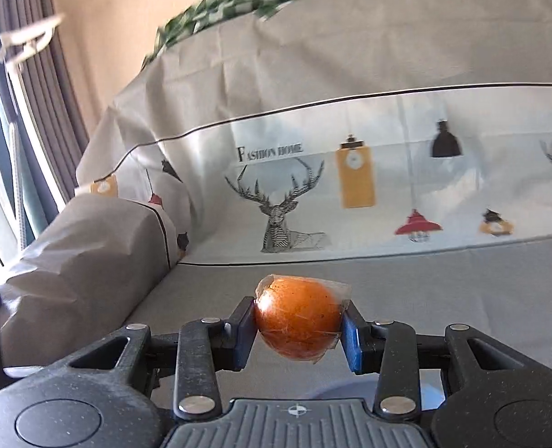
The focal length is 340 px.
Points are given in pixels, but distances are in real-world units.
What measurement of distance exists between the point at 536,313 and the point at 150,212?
0.59 metres

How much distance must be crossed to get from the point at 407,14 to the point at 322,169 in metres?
0.34

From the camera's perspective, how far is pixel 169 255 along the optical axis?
60.2cm

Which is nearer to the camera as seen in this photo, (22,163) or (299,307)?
(299,307)

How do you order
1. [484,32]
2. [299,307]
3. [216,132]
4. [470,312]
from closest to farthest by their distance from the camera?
[299,307] < [470,312] < [484,32] < [216,132]

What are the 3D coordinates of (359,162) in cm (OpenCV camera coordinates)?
(14.8, -11.1, 59.4)

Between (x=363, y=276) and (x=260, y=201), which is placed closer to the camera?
(x=363, y=276)

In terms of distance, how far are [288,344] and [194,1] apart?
87.4 cm

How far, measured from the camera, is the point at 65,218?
0.51 m

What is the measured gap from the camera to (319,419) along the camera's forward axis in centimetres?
5.4

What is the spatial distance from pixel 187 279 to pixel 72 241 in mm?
216

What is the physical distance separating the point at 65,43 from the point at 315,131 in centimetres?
91.6

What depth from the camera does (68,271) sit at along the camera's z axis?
1.337ft

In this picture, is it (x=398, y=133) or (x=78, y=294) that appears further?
(x=398, y=133)

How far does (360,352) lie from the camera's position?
0.09 meters

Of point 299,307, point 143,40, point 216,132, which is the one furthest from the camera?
point 143,40

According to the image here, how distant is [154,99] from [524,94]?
2.409ft

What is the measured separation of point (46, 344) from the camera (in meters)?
0.34

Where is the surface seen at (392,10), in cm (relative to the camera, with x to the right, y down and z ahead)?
(20.2, -38.5, 50.1)

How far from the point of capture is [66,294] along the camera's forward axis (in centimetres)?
39.1

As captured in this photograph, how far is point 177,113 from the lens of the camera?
0.67 m

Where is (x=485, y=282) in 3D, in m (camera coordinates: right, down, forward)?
(0.281, 0.078, 0.393)

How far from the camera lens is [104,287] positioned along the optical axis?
0.45m
